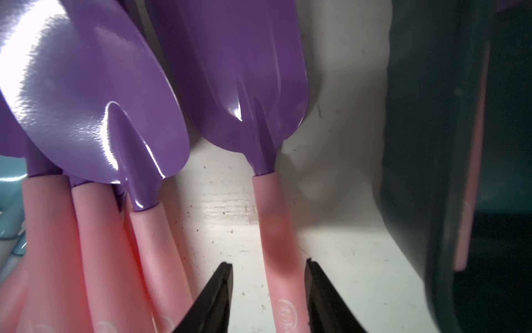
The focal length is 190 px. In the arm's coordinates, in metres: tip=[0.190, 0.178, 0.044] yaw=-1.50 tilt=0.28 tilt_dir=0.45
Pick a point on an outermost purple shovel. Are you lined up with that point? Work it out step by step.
Outermost purple shovel: pixel (273, 224)
Going straight down, the gripper lands at: (270, 253)
Offset right in the image ≈ 0.001 m
Offset up in the image ≈ 0.016 m
Image right, in the arm's axes = (cos(yaw), sin(yaw)) = (cos(-1.50), sin(-1.50)) = (0.071, -0.997)
Image up, in the arm's axes = (-sin(yaw), cos(yaw)) = (0.997, 0.071)
Move = offset right * image right + offset up * image up = 0.001 * (0.071, -0.997) + 0.016 * (0.997, 0.071) = (0.016, 0.000) m
Target = tip + move = (0.190, 0.178) + (0.016, 0.000) = (0.206, 0.178) m
Distance to move = sqrt(0.016^2 + 0.000^2) = 0.016 m
Lined up (within 0.02 m)? 0.016 < 0.02, so yes
